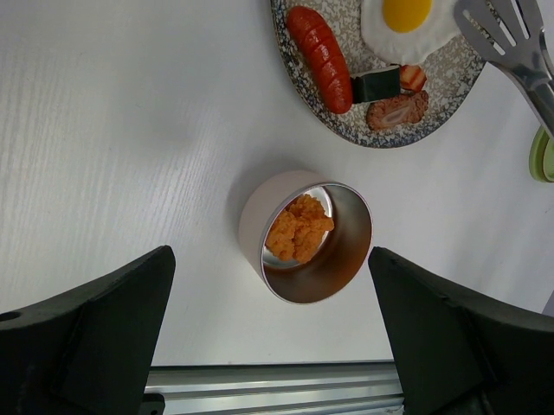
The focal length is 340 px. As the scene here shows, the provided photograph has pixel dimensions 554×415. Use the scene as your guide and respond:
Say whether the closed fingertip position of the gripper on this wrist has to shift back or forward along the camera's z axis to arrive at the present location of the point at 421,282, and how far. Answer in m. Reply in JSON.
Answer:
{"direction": "back", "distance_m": 0.049}

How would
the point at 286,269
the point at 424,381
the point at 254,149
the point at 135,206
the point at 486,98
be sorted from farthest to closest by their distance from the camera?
1. the point at 486,98
2. the point at 286,269
3. the point at 254,149
4. the point at 135,206
5. the point at 424,381

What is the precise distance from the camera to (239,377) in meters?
0.387

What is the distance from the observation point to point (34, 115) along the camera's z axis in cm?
23.0

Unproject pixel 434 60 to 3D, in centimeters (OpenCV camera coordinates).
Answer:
(16.7, -16.0, 35.6)

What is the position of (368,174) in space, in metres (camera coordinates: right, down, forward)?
(0.100, -0.040, 0.374)

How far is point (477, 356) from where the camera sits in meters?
0.072

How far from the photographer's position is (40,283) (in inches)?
10.41

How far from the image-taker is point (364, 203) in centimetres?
29.9

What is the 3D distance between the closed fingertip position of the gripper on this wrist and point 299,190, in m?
0.126

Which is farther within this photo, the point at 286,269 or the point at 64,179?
the point at 286,269

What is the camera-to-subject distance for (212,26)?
260 millimetres

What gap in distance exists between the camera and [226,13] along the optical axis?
26.1cm

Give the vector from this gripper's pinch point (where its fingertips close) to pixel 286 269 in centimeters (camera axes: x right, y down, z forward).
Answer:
(1.0, 4.2, 20.1)

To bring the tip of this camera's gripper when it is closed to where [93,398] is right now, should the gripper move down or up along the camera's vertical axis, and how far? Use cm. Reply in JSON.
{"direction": "down", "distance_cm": 2.8}

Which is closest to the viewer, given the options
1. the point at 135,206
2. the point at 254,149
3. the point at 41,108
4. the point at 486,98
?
the point at 41,108

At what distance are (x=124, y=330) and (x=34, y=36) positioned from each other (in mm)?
220

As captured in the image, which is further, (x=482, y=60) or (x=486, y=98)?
(x=486, y=98)

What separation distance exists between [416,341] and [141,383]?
9.1 cm

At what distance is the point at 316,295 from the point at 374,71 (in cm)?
20.7

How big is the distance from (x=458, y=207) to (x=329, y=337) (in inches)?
9.84

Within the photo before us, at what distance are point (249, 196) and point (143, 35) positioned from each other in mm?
155

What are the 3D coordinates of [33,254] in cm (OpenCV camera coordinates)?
(-18.8, 3.4, 25.6)

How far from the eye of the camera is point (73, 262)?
27.0 centimetres

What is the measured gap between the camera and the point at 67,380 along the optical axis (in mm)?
73

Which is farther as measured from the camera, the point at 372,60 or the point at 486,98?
the point at 486,98

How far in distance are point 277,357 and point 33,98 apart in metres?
0.350
